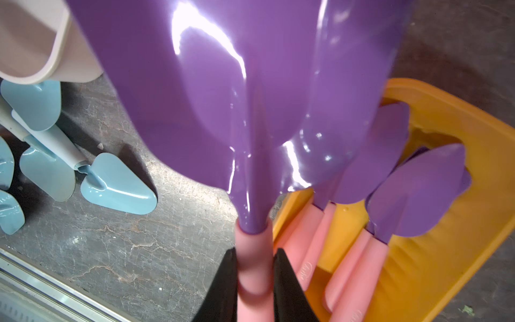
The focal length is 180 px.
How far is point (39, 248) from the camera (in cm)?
29.3
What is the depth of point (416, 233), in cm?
19.6
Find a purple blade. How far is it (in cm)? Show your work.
Pixel: (426, 179)
Edges: (396, 168), (443, 215)
Size in pixels = sqrt((443 - 396)**2 + (215 - 168)**2) = 66 px
True size ~ 6.9 cm
Distance = focal length * true size / size in pixels = 180 * 6.9 / 66 = 18.8 cm
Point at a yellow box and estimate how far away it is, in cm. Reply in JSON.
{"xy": [431, 263], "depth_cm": 18.4}
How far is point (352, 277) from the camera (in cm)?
20.2
